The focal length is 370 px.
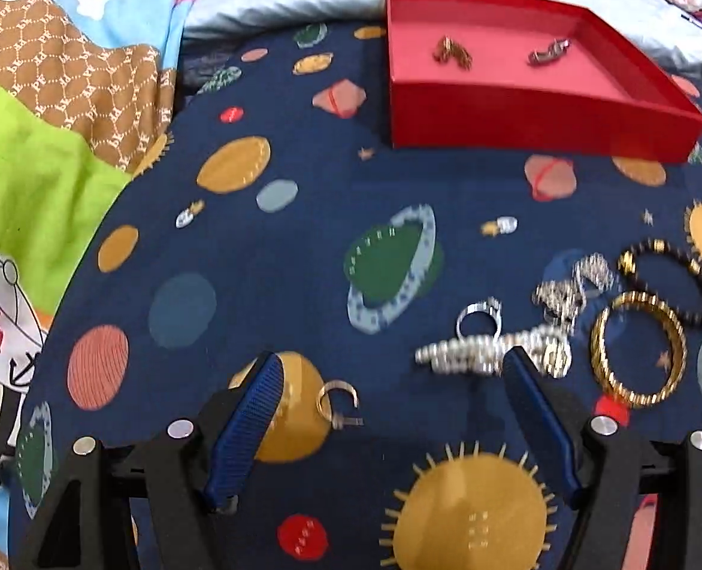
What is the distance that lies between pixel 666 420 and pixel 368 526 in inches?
5.64

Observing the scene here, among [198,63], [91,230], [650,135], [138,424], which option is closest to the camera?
[138,424]

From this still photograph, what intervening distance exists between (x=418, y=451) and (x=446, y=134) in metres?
0.17

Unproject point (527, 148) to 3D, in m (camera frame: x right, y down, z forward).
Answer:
(0.114, -0.088, 0.207)

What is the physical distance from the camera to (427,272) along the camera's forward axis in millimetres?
172

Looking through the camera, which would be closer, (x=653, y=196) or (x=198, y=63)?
(x=653, y=196)

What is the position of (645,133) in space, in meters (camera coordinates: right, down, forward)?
(0.200, -0.101, 0.176)

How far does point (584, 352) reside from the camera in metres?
0.14

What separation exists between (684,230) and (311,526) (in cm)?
26.7

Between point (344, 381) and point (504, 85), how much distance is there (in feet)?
0.57

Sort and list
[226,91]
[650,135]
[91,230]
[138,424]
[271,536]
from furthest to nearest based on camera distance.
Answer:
[226,91] > [91,230] > [650,135] > [138,424] > [271,536]

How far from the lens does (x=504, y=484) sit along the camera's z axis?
12.1 centimetres

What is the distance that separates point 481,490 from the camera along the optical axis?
121mm

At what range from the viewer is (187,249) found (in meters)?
0.20

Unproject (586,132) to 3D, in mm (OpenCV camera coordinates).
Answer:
(151, -97, 187)

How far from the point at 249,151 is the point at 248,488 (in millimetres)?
202

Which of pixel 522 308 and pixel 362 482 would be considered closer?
pixel 362 482

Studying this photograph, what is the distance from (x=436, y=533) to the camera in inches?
4.50

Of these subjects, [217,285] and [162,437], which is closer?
[162,437]

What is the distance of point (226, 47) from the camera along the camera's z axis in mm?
382

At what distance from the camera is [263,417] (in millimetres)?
104

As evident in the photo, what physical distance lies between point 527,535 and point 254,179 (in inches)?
9.24

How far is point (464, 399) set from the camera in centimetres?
14.1
